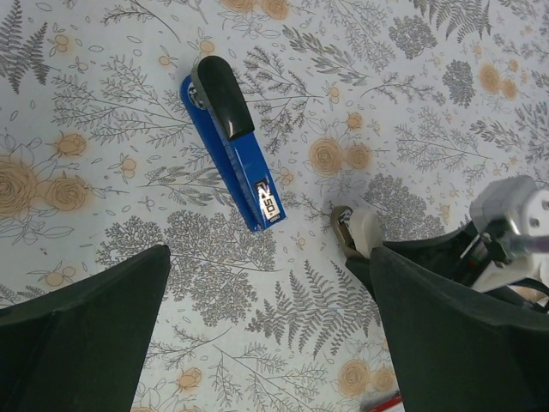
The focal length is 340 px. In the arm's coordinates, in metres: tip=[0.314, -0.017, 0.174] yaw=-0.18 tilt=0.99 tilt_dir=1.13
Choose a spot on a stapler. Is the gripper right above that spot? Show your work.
Stapler: pixel (230, 142)
Going straight down, the gripper lands at: (203, 242)
Offset right in the image: about 0.011 m
Offset up in the image: about 0.079 m
Image right, in the arm's axes = (cos(yaw), sin(yaw)) = (cos(-0.18), sin(-0.18)) = (0.984, -0.179)
Image up, in the arm's axes = (-sin(yaw), cos(yaw)) = (0.179, 0.984)
Move = offset right * image right + offset up * image up = 0.011 * (0.984, -0.179) + 0.079 * (0.179, 0.984) = (0.025, 0.076) m
New position = tip + move = (0.314, -0.017) + (0.025, 0.076) = (0.339, 0.059) m
Length of the move = sqrt(0.025^2 + 0.076^2) = 0.080 m
Lined up (within 0.02 m)? 0.080 >= 0.02, so no
